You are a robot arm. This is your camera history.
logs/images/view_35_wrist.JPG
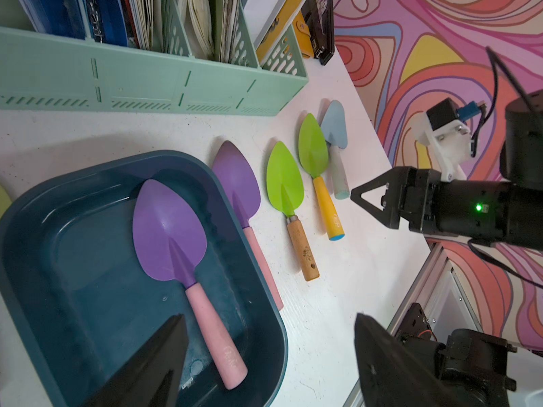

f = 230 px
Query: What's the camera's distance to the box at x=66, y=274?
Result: Its depth is about 204 millimeters.
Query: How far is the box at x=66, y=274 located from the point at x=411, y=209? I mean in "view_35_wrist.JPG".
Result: Somewhere around 355 millimeters.
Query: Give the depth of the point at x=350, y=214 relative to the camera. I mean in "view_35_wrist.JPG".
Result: 435 millimeters, roughly.
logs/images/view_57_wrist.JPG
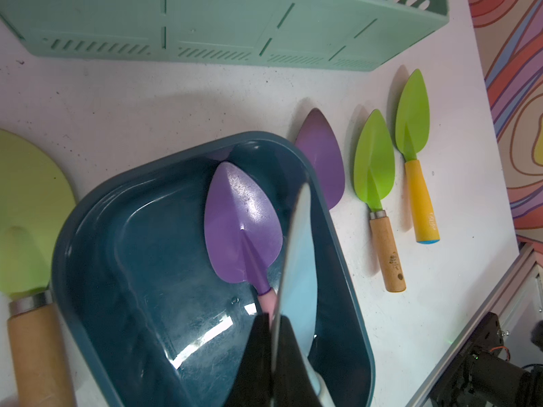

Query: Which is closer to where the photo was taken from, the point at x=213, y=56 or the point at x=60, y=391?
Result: The point at x=60, y=391 is closer to the camera.
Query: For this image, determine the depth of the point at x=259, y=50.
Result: Roughly 194 millimeters from the viewpoint.
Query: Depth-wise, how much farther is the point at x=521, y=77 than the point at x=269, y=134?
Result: The point at x=521, y=77 is 261 millimeters farther back.
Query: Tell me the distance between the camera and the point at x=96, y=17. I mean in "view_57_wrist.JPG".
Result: Looks like 131 millimeters.
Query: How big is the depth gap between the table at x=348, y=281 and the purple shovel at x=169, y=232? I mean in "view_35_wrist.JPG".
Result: Something like 144 millimeters.
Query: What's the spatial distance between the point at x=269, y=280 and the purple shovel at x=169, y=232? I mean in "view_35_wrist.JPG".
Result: roughly 129 millimeters
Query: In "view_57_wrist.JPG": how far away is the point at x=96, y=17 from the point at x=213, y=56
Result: They're about 81 millimeters apart.
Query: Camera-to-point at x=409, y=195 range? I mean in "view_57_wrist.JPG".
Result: 311 millimeters or so.
